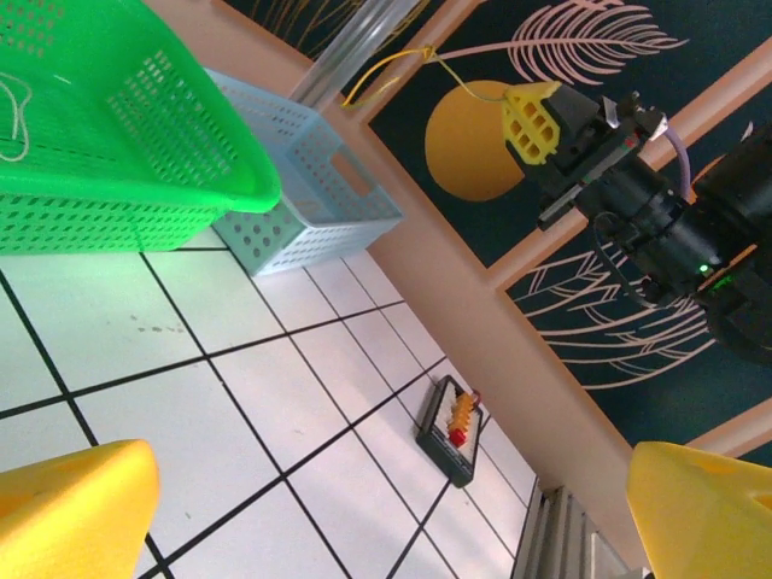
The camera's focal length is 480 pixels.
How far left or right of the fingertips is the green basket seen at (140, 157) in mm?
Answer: Left 217 millimetres
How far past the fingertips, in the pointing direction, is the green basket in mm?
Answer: 356 millimetres
